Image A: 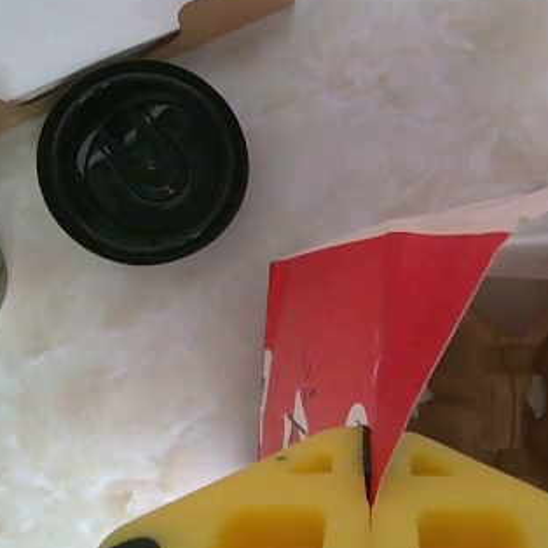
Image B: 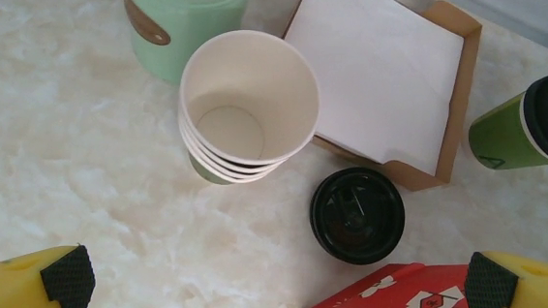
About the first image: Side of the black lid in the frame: left.
